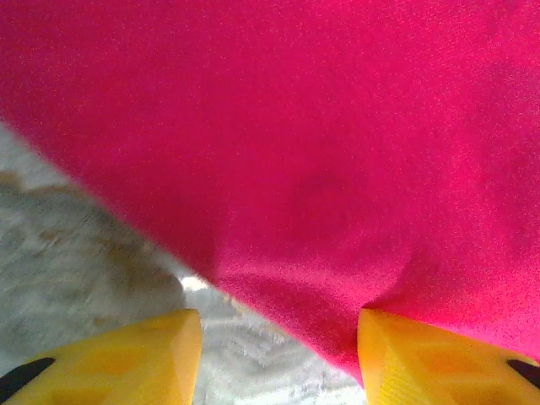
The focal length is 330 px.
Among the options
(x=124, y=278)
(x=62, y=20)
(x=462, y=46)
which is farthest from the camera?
(x=462, y=46)

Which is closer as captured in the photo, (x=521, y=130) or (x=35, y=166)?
(x=35, y=166)

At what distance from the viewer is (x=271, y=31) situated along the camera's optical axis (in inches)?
3.28

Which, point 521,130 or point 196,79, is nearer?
point 196,79

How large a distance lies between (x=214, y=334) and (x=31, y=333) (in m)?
0.049

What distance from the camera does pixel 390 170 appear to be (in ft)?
0.360

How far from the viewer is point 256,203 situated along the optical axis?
9.4 cm

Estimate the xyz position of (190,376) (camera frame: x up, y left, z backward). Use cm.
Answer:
(-4.4, 2.1, -8.4)

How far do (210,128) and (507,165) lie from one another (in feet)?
0.378

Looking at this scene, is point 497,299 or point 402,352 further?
point 497,299

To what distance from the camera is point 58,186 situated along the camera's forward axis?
71 mm

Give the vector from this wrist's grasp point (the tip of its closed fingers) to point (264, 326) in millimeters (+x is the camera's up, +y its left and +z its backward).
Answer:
(-9, 5, -25)

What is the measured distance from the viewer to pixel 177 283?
0.307ft

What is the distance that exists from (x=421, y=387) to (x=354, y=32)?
0.087 meters

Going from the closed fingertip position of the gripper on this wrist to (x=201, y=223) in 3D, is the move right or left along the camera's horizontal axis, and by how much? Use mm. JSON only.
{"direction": "left", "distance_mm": 21}

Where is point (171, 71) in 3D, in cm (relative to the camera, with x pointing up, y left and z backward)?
(3.1, 2.4, -7.6)

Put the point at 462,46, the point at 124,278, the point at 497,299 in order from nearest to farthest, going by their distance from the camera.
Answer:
the point at 124,278 → the point at 462,46 → the point at 497,299

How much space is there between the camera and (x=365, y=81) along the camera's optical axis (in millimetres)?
98

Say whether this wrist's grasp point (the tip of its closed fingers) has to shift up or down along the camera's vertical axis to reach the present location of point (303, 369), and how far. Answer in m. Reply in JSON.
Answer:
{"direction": "down", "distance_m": 0.034}

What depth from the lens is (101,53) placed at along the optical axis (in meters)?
0.068

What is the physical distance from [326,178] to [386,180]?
0.074ft

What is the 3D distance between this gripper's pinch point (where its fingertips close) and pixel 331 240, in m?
0.032

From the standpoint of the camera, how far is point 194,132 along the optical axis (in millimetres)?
82

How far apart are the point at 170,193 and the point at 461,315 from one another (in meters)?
0.130

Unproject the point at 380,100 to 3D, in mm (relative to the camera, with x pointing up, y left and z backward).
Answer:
(31, -33, -102)

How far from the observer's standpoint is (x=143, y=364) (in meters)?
0.062

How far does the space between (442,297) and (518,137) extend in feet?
0.226
